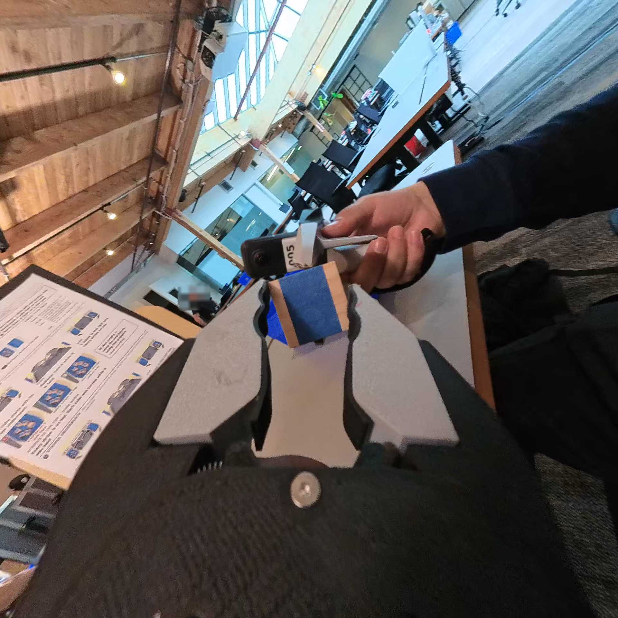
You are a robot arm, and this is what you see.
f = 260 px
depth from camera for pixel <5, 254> around 3.2 metres
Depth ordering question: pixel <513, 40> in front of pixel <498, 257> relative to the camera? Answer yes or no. no
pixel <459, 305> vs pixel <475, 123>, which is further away pixel <475, 123>
